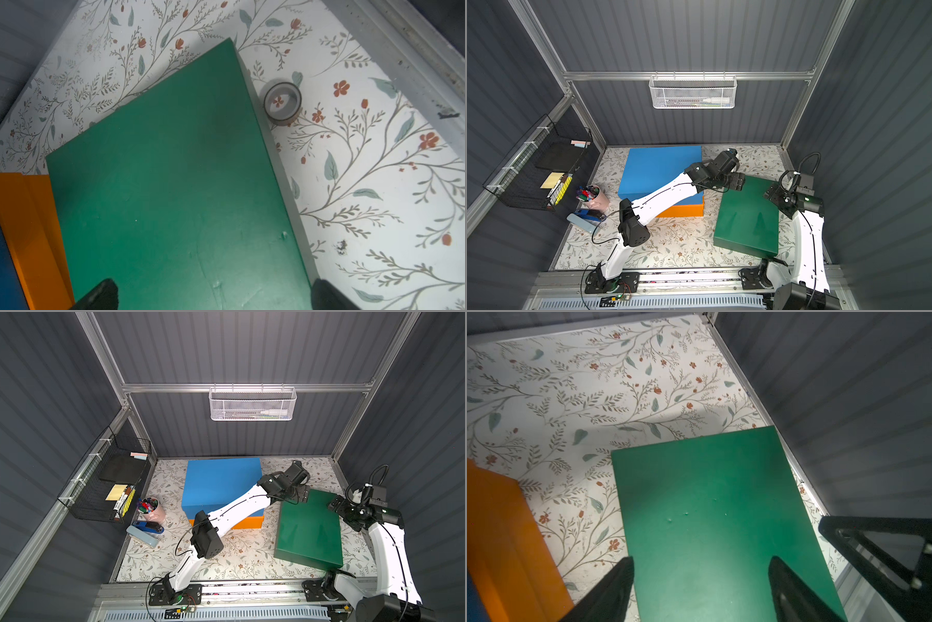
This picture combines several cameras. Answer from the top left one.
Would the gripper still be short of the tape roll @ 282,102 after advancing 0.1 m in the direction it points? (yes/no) yes
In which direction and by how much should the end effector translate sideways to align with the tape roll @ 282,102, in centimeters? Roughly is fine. right by 8 cm
